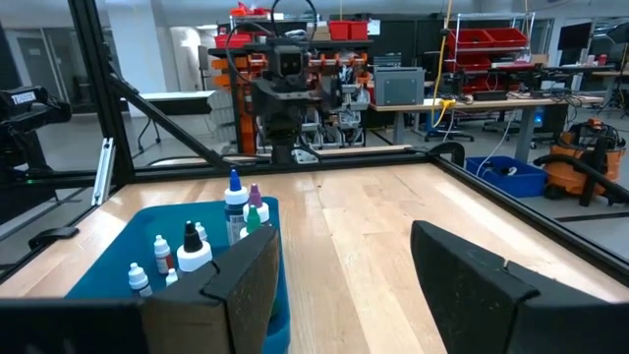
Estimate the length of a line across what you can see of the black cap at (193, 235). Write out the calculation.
True size: about 2.3 cm
Opposite edges: (193, 224), (193, 252)
Size in the image = 252 - 224 = 28 px
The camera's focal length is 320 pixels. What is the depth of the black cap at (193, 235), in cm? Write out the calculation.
Distance = focal length * true size / size in the image = 320 * 2.3 / 28 = 26.3 cm
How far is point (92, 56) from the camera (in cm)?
62.5
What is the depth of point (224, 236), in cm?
45.4
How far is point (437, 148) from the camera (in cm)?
78.0
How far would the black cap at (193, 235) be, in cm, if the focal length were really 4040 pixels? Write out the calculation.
Distance = focal length * true size / size in the image = 4040 * 2.3 / 28 = 331.9 cm
